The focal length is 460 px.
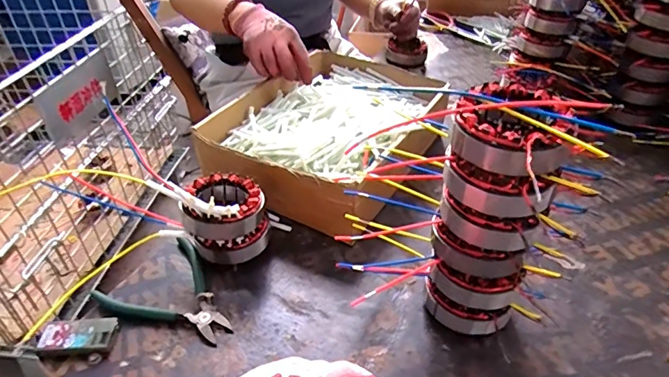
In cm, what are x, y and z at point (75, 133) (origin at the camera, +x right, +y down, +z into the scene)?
(-56.5, -11.9, 100.2)

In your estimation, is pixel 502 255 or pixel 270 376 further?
pixel 502 255

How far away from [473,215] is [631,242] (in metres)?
0.313

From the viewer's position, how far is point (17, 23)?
1253 mm

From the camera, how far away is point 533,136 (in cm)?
30.9

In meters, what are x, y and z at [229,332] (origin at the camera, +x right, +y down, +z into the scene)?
(-0.104, 0.142, 0.454)

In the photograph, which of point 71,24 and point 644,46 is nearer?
point 644,46

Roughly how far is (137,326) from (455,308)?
314 millimetres

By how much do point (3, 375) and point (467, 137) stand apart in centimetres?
115.1

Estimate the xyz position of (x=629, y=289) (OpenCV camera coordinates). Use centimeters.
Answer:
(31.9, 10.9, 49.7)

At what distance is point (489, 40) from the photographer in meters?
1.049

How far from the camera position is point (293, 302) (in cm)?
48.1

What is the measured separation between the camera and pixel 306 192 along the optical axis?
0.518 metres

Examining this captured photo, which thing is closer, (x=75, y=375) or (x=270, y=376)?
(x=270, y=376)

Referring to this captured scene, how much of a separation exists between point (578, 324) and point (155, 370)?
412 millimetres

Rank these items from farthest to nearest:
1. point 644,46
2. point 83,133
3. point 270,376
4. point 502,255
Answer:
1. point 83,133
2. point 644,46
3. point 502,255
4. point 270,376

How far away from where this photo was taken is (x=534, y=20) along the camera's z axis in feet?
2.571

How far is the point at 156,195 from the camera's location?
1.350 meters

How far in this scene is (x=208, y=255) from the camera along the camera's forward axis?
0.526 m

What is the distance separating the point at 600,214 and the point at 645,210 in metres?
0.059

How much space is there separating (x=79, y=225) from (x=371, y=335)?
38.68 inches

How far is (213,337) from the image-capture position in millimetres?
445

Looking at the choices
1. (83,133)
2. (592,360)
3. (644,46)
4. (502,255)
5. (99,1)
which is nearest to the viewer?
(502,255)
